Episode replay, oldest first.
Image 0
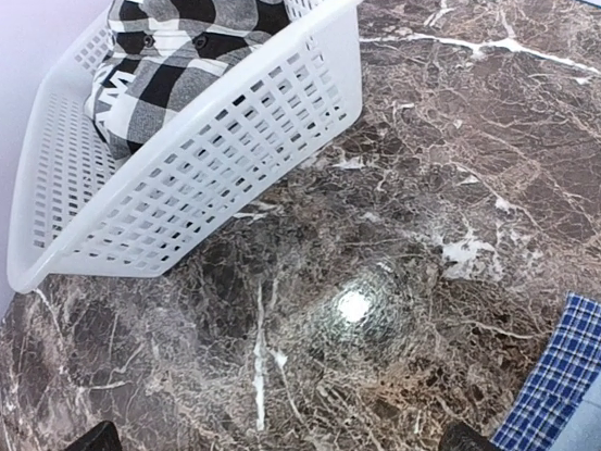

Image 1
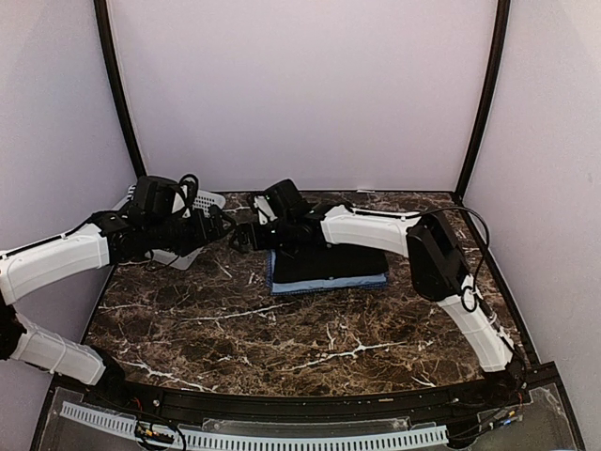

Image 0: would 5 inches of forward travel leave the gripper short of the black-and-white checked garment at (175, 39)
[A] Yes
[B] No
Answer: A
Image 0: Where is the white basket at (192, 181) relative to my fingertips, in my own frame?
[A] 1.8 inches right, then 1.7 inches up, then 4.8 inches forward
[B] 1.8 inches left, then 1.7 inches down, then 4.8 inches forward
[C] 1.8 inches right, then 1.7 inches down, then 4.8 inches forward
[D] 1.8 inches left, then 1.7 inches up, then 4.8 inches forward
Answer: D
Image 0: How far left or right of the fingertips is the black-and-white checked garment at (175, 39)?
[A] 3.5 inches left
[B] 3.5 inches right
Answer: A
